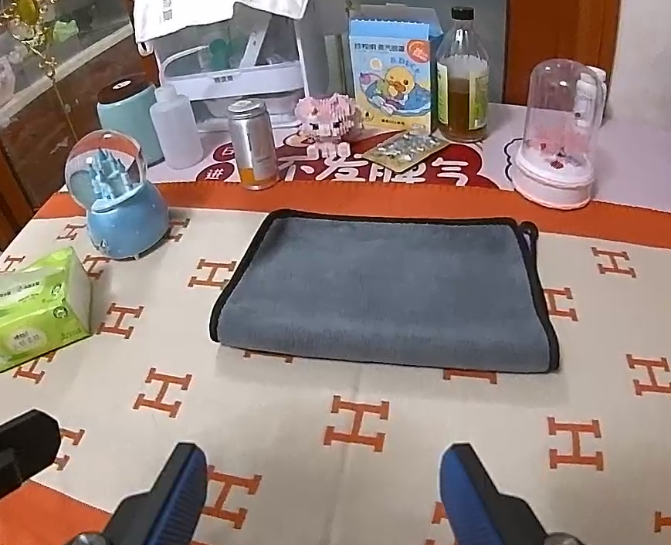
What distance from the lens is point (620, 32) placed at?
62.1cm

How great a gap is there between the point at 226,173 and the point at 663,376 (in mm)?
593

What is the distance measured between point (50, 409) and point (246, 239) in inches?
11.10

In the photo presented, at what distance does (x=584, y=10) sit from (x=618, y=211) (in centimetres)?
38.3

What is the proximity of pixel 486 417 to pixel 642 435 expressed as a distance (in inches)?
5.40

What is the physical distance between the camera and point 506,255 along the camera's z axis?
45.2 centimetres

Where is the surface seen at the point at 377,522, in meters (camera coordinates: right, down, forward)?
(0.030, 0.169, 0.289)

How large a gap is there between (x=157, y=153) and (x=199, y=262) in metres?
0.29

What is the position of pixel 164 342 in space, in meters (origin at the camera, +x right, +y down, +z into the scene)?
(-0.163, 0.064, 0.428)

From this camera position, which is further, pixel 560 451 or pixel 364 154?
pixel 364 154

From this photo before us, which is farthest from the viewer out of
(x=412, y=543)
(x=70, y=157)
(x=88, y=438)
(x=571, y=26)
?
(x=571, y=26)

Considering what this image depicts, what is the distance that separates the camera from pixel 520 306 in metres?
0.40

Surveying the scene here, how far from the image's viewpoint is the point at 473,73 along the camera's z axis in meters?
0.58

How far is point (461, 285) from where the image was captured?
17.04 inches

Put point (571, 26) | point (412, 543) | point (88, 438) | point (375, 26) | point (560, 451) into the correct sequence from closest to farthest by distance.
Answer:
1. point (412, 543)
2. point (560, 451)
3. point (88, 438)
4. point (375, 26)
5. point (571, 26)

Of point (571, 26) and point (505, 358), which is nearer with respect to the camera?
point (505, 358)

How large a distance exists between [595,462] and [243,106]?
531mm

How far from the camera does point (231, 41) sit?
64.7cm

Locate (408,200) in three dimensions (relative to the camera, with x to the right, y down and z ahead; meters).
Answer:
(0.086, -0.087, 0.557)

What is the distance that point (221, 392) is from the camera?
1.248 feet

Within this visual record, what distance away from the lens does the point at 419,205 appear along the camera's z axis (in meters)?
0.55

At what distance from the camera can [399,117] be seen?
68.6 cm

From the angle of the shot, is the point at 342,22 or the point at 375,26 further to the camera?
the point at 342,22
